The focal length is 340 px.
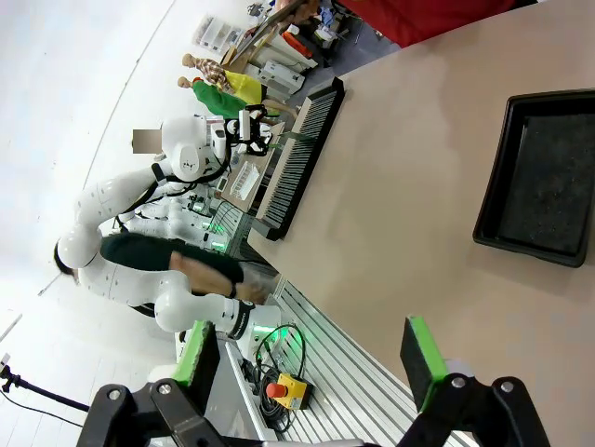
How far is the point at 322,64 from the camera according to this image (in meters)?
3.579

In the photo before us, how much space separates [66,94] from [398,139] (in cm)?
531.6

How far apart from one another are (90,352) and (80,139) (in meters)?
3.087

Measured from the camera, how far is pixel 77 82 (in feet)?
12.829

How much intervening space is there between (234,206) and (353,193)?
165.4 centimetres

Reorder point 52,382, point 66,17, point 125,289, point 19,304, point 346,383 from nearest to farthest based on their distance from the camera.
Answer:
point 346,383 → point 125,289 → point 52,382 → point 19,304 → point 66,17

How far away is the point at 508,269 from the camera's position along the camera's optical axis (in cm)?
30.5

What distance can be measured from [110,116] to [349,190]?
16.122 ft

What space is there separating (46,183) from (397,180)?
17.983ft

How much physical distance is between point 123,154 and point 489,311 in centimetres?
524.3

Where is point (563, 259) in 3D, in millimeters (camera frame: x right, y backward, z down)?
(234, -229, 25)

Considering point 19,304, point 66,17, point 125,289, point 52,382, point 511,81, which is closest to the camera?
point 511,81

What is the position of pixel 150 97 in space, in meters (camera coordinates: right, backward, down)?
(-2.237, -4.414, -2.000)

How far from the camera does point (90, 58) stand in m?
3.877

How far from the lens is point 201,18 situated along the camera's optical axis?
428.9 cm

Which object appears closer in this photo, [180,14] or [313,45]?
[313,45]

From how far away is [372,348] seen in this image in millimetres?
448

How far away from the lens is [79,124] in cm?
411.0

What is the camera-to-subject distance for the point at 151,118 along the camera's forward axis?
4.522 meters

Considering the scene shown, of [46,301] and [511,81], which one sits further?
[46,301]

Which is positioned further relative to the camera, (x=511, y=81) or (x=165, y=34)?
(x=165, y=34)

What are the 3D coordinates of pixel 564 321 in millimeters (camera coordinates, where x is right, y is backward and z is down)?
(241, -227, 82)

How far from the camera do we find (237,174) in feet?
7.974
